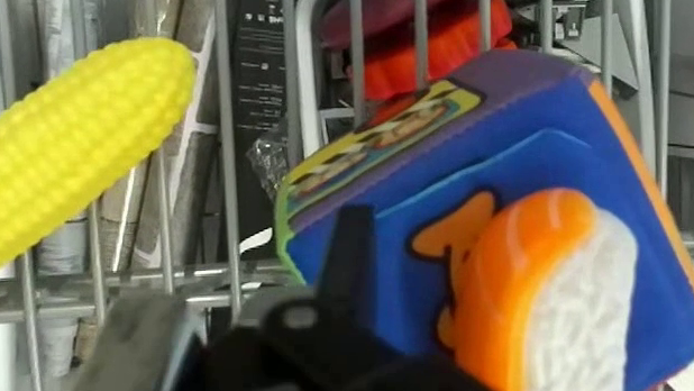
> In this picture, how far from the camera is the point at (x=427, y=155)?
17.8cm.
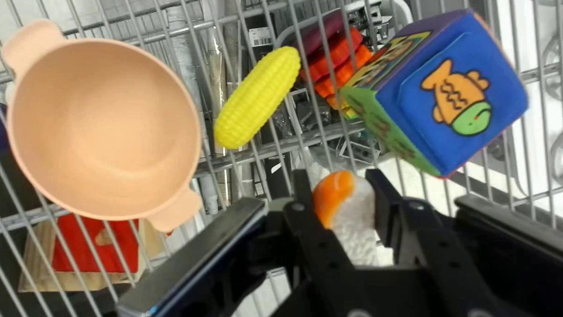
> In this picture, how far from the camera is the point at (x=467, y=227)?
11.7cm.
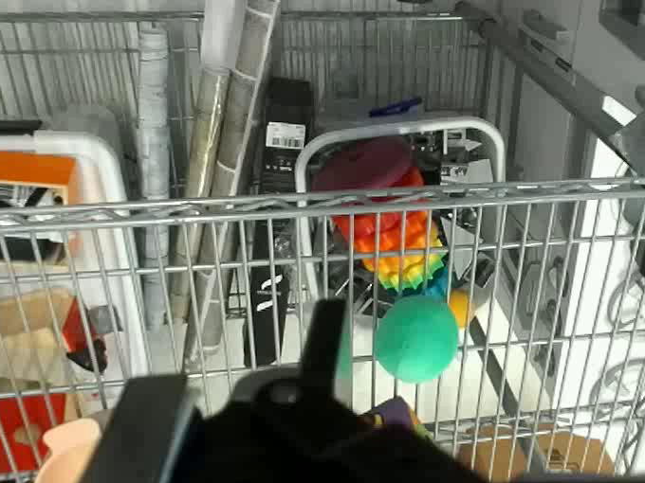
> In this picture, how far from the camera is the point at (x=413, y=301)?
53.9cm.
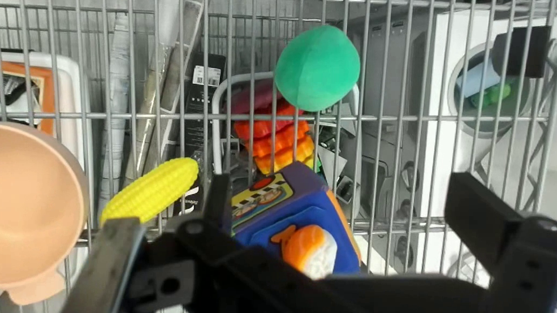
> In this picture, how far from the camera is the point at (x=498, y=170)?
68.0cm.
